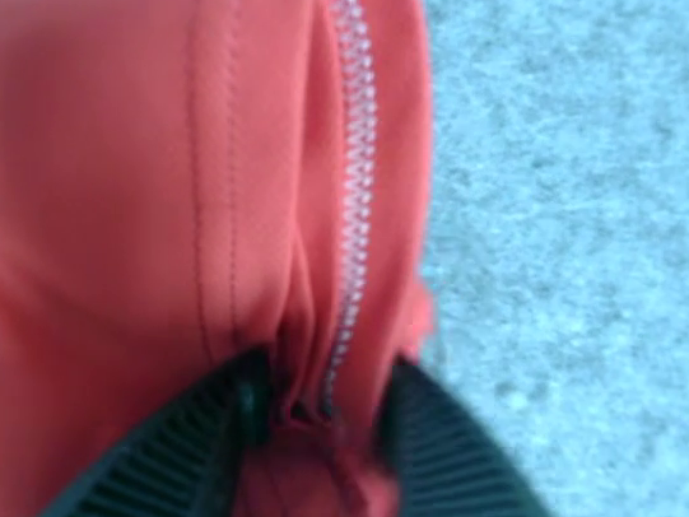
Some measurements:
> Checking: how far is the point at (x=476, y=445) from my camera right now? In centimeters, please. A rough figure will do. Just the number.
9
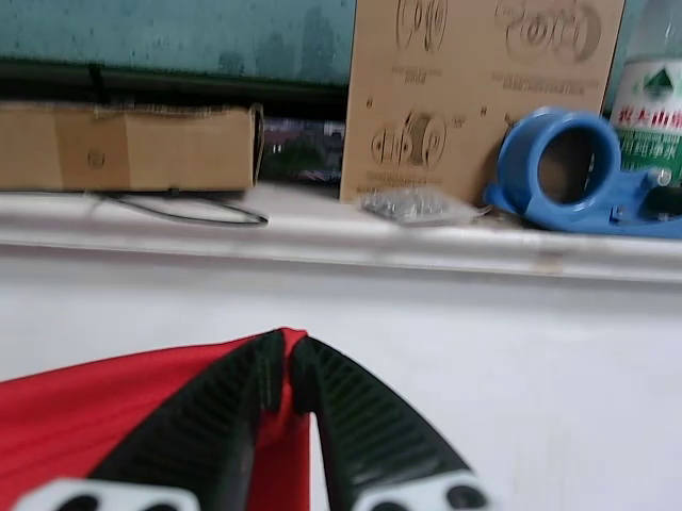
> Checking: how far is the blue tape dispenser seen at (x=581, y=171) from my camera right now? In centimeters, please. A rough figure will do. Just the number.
37
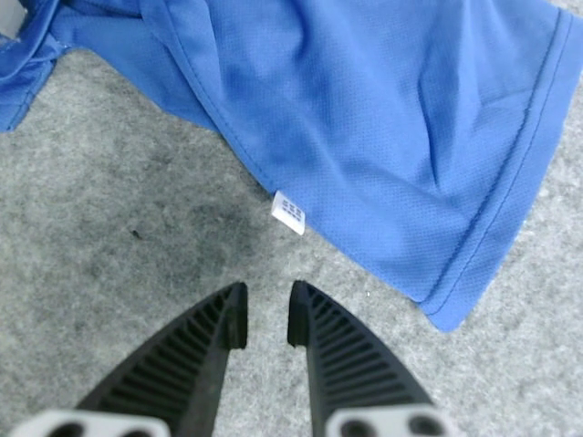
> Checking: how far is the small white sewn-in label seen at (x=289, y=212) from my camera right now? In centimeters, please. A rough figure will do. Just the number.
17
